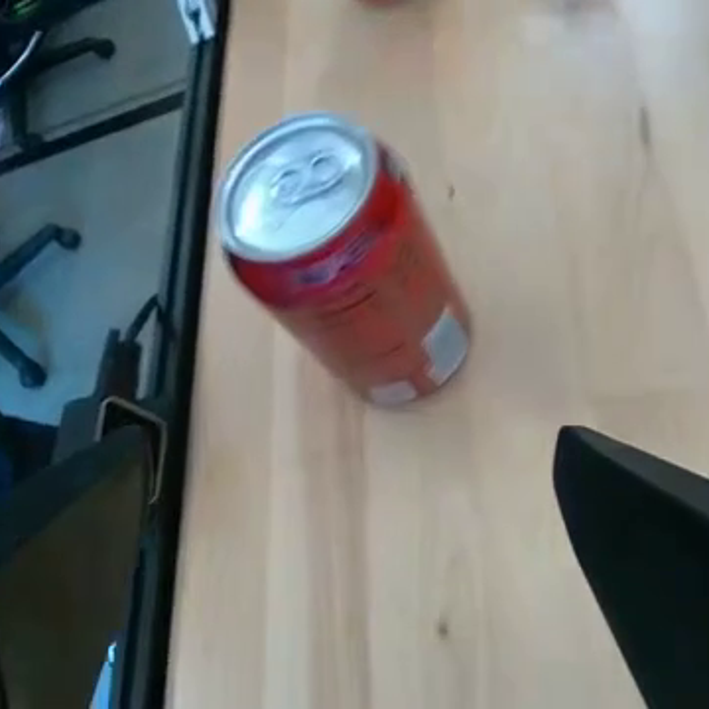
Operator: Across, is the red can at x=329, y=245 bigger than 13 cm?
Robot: no
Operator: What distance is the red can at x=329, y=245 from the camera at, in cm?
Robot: ~18.2 cm
